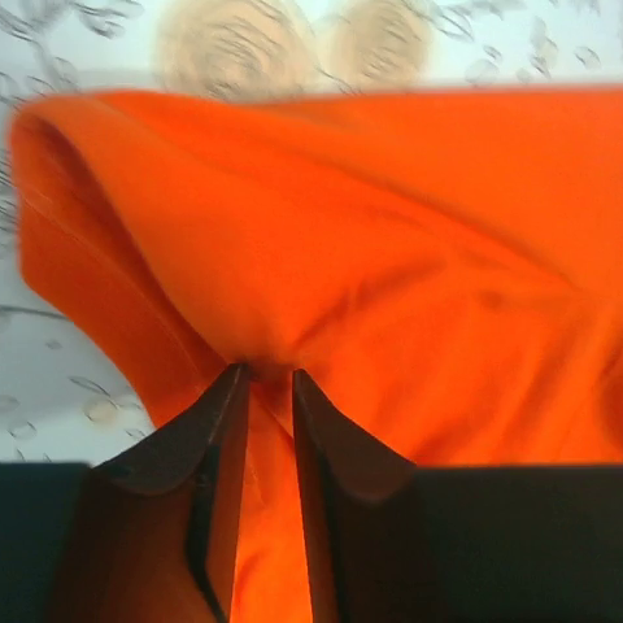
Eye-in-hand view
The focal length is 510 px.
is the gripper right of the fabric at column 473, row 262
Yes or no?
No
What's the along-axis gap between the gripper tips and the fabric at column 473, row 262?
4.0 cm
